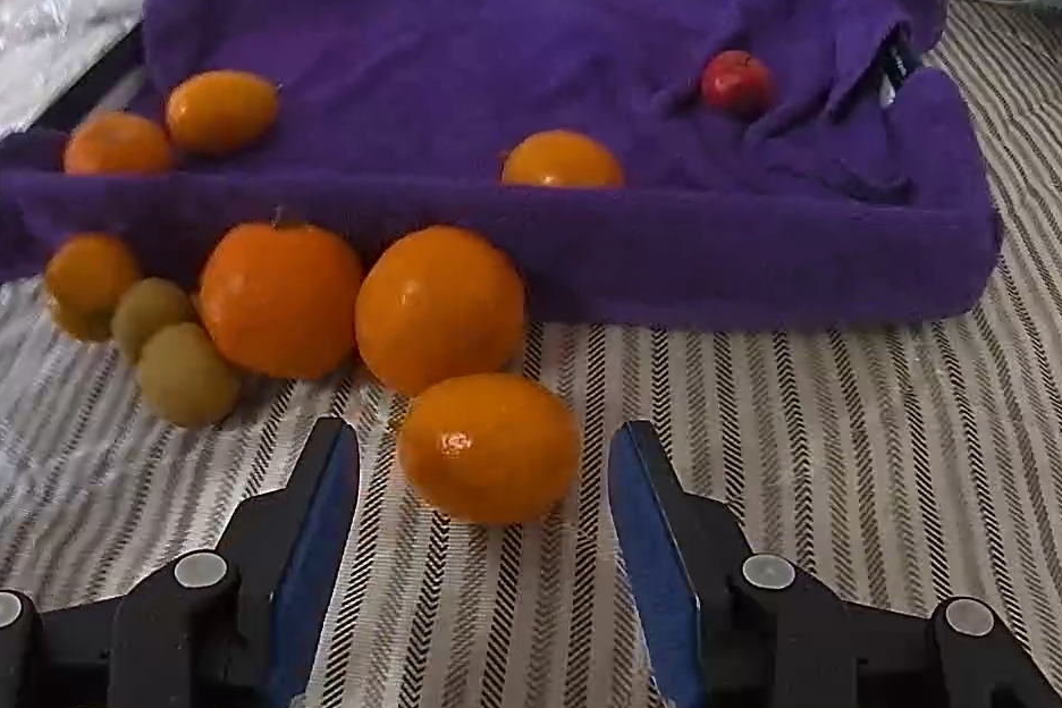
Query: From which side should air be blown at the red fruit @ [736, 83] to move it toward the photo's middle, right or left?
Result: right
Query: Scanning the picture left to right like English text, which would you reach first, the small orange @ [490, 447] or the red fruit @ [736, 83]?
Result: the small orange
Query: If this were one lens of a stereo pair, which would show the smaller disparity between left and right images: the red fruit @ [736, 83] or the small orange @ [490, 447]?
Result: the red fruit
